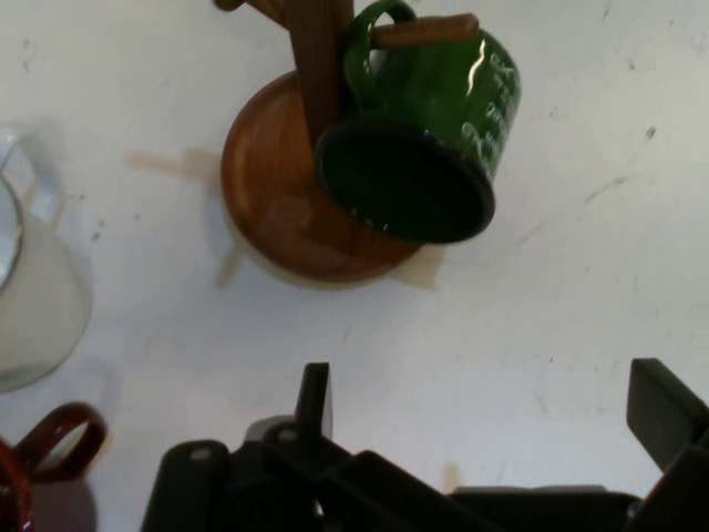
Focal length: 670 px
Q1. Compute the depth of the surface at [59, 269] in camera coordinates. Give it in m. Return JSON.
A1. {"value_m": 0.376}

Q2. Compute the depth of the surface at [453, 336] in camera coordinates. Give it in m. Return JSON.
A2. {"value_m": 0.395}

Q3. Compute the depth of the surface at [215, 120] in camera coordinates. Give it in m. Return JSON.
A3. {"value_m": 0.461}

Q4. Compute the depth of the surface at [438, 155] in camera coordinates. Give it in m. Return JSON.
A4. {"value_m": 0.292}

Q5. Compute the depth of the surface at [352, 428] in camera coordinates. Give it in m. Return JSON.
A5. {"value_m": 0.379}

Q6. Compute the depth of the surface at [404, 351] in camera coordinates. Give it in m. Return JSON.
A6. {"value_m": 0.393}

